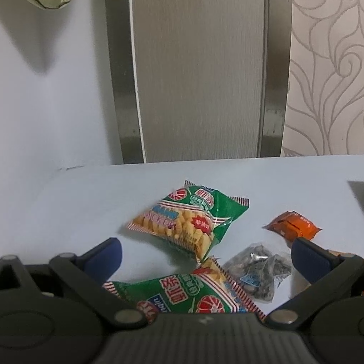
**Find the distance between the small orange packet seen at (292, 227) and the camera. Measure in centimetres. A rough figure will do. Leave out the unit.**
34

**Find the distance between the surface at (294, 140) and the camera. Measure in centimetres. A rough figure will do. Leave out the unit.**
67

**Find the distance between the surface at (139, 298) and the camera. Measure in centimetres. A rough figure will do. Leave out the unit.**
22

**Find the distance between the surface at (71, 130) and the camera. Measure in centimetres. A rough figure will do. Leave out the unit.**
65

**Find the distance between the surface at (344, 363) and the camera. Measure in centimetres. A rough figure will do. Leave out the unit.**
4

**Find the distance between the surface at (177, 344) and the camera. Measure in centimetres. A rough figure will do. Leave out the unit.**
5

